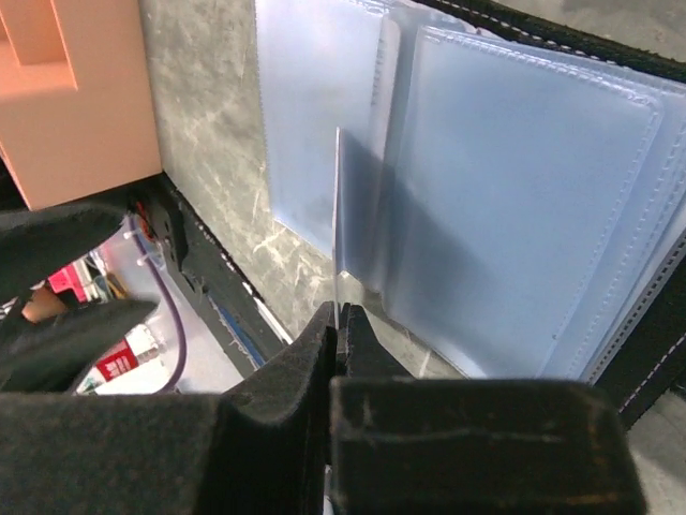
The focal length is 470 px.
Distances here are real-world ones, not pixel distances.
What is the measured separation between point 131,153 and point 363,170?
9.50 inches

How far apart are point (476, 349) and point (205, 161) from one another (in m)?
0.201

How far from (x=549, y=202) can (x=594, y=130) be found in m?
0.018

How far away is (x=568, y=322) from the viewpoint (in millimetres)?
107

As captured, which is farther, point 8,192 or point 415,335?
point 8,192

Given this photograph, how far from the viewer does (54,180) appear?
30.5 centimetres

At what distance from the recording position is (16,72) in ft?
0.886

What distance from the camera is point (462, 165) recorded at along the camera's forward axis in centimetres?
11.3

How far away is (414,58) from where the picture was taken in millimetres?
111

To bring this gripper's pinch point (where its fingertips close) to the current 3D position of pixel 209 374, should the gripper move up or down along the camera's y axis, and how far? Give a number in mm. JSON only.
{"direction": "down", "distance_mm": 102}

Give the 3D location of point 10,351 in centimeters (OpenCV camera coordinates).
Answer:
(-7.8, 2.2, 11.1)

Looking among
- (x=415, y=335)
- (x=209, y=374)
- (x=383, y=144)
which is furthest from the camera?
(x=209, y=374)

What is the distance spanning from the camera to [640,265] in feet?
0.290

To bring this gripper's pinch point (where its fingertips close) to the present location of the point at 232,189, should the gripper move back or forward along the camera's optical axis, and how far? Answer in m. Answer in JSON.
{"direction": "forward", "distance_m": 0.111}

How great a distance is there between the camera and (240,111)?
215 mm

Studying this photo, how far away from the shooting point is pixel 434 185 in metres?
0.123

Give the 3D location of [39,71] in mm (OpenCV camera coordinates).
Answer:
(-176, -108, 274)

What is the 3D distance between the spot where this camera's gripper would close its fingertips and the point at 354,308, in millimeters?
8

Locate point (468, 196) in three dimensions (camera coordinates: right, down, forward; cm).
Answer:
(3.2, -1.5, 11.6)

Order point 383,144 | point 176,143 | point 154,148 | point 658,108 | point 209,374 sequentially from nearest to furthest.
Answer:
point 658,108 < point 383,144 < point 176,143 < point 154,148 < point 209,374

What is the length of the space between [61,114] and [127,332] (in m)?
0.210

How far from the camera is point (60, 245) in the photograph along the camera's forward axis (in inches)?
5.01

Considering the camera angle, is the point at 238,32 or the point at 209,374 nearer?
the point at 238,32

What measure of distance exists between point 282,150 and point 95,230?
7.1 cm

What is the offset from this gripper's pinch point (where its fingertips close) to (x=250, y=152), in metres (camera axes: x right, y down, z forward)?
(-0.045, -0.068, 0.074)

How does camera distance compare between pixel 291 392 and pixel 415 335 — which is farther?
pixel 415 335

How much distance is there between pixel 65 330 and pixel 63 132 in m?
0.218
